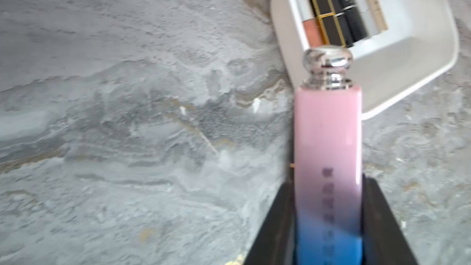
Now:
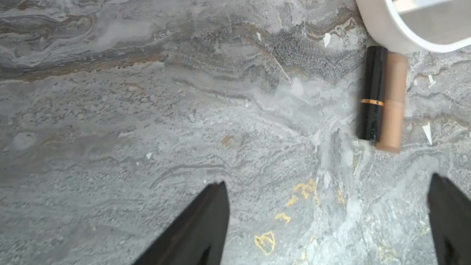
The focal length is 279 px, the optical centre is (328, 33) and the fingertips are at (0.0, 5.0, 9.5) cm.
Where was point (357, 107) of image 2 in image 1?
[285, 170]
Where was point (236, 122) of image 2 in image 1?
[157, 212]
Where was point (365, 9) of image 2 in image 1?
[293, 71]
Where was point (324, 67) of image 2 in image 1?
[253, 134]
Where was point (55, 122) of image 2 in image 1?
out of view
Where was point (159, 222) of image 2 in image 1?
out of view
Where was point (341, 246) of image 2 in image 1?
out of view
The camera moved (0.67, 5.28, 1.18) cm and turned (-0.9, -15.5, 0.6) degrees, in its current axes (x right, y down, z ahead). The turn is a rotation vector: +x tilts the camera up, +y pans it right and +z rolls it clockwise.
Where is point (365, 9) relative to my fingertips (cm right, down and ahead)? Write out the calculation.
In image 1: (293, 71)
Lens distortion: small
Without the rotation = (293, 71) rotated by (0.9, 15.5, -0.6) degrees = (369, 67)
Parallax in y = 67 - 9 = 58 px
Pixels from centre = 67 - 33 = 34 px
Depth = (focal length * move down - pixels from centre * move ahead) / parallax = (279 * 5.28 - 34 * 1.18) / 58 = (1473.12 - 40.12) / 58 = 1433 / 58 = 24.7 cm
Right of the camera = (x - centre x) * depth / focal length = (365 - 328) * 24.7 / 279 = 3.3 cm
Down from the camera = (y - centre y) * depth / focal length = (9 - 33) * 24.7 / 279 = -2.1 cm
Offset = (right, down, depth) - fingertips = (3.3, -2.1, 24.7) - (0.0, 5.0, 9.5) = (3.3, -7.1, 15.2) cm
Between the fingers? no
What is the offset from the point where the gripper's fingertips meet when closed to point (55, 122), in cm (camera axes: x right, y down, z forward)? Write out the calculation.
In image 1: out of view, so can't triangulate
Estimated depth ~ 17.7 cm
Right of the camera ~ -17.4 cm
Down from the camera ~ 5.3 cm
Offset = (right, down, depth) - fingertips = (-17.4, 5.3, 17.7) - (0.0, 5.0, 9.5) = (-17.4, 0.3, 8.2) cm
Between the fingers? no
